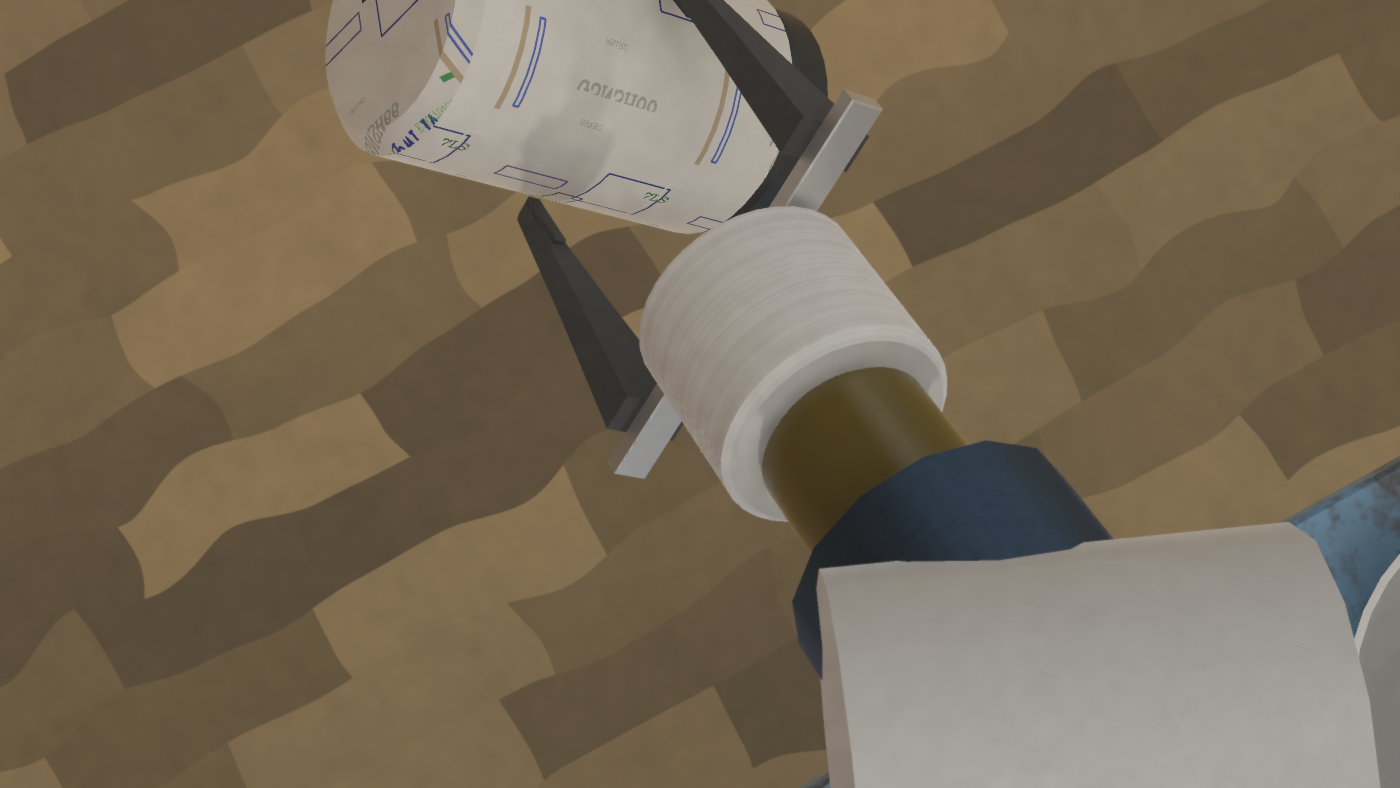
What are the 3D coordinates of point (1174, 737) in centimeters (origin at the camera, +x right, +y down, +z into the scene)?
(9.9, 7.2, 50.9)

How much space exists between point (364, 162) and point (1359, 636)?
88.5cm

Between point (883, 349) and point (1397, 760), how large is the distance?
36.3 centimetres

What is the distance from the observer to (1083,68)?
62.93 inches

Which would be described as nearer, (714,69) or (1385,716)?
(714,69)

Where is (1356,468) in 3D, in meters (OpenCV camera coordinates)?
(0.424, 0.048, 1.572)

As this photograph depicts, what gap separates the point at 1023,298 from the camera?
5.192 ft

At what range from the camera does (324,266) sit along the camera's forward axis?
5.191ft

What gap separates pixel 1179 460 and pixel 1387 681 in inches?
27.14

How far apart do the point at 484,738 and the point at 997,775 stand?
1.071 meters

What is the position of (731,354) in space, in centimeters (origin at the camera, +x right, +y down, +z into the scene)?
(0.8, -1.0, 62.5)

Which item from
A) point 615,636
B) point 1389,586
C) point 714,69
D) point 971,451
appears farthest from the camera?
point 615,636

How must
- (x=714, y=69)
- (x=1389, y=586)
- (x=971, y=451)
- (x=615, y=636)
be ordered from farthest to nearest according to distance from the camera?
(x=615, y=636) > (x=1389, y=586) > (x=714, y=69) > (x=971, y=451)

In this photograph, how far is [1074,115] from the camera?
159.5 centimetres

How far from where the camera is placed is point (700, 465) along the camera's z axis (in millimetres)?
1570

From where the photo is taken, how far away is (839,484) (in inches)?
23.59

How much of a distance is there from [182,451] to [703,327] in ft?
3.261

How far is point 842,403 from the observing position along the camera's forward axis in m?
0.611

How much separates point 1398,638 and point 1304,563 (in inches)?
14.97

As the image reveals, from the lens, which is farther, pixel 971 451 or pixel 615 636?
pixel 615 636

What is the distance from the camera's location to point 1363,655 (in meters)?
0.873

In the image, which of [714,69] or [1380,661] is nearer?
[714,69]

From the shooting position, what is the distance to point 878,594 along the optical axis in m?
0.536
